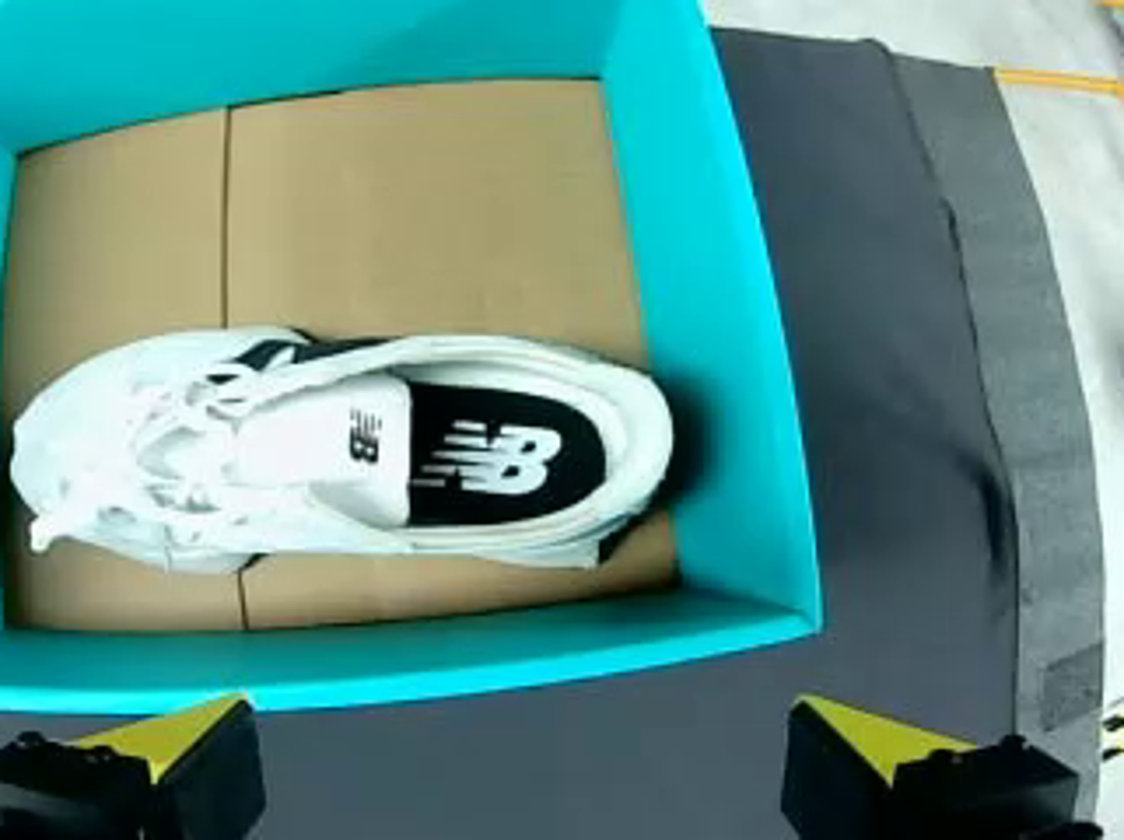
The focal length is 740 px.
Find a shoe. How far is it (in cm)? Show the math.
Position in the image: (187, 453)
Edge pixels: (341, 341), (341, 551)
Span in pixels = 551 - 341 = 210 px
Real span: about 7.5 cm
Distance from the camera = focal length * real span / span in pixels = 740 * 7.5 / 210 = 26.4 cm
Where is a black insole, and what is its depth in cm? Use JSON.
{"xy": [498, 456], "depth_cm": 30.2}
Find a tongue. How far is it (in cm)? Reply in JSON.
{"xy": [337, 439], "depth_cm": 25.5}
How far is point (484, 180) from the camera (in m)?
0.36
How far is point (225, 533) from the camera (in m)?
0.25
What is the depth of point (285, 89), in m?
0.35
